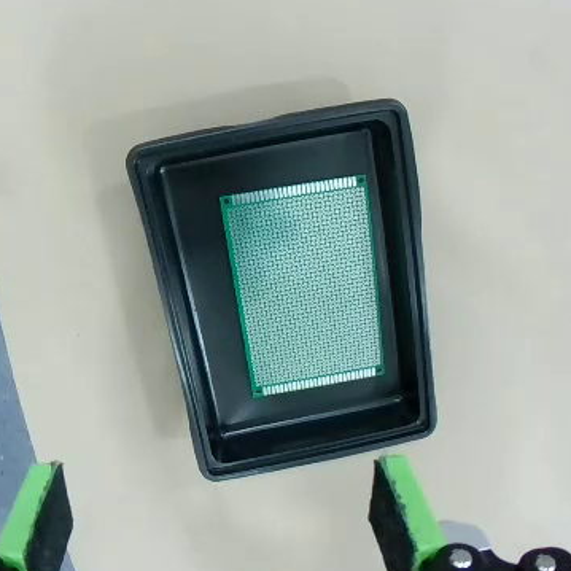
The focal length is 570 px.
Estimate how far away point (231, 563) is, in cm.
37.7
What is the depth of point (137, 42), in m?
0.274
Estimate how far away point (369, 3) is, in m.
0.269
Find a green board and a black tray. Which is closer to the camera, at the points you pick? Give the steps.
Green board: pixel (299, 239), depth ≈ 30.5 cm
Black tray: pixel (242, 431), depth ≈ 33.7 cm
Comparison: 30.5 < 33.7
Closer: green board
